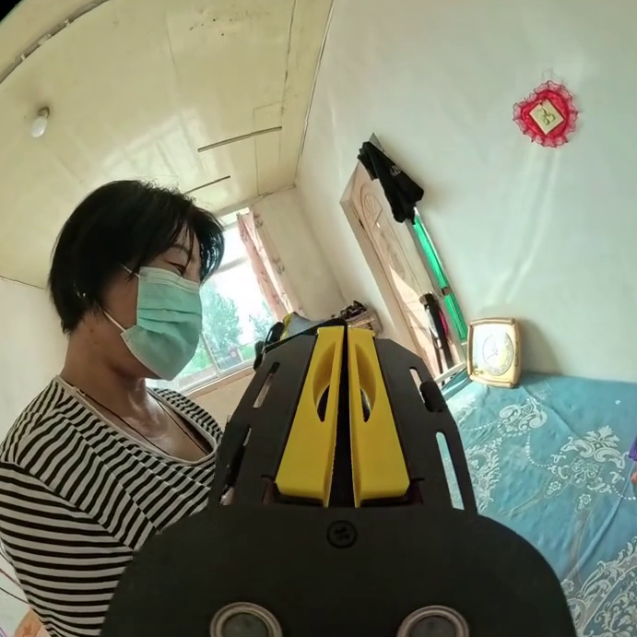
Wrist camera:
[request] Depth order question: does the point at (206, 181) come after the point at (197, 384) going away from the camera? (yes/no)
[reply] no
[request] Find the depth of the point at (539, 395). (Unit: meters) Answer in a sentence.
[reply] I'd estimate 0.93 m.
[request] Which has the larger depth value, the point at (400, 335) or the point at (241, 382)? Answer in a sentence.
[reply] The point at (241, 382) is the farther one.
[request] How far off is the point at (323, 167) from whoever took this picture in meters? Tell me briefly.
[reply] Approximately 2.80 m.
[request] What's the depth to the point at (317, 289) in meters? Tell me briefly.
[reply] Around 3.81 m.
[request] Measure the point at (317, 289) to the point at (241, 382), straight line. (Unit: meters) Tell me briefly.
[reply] 1.80 m or so.
